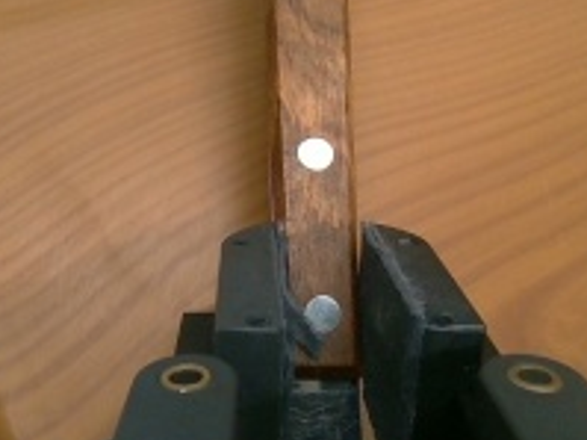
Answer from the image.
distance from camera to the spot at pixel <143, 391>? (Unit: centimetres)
6.8 centimetres from the camera.
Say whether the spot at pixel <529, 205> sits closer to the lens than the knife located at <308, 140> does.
Nope.
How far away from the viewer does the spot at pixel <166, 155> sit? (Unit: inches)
4.9 inches, roughly.
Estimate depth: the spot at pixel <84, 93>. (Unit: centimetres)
The depth is 12.3 centimetres.
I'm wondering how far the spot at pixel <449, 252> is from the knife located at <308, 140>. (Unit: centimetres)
I get 5.0 centimetres.
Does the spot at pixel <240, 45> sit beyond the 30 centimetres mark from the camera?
Nope.
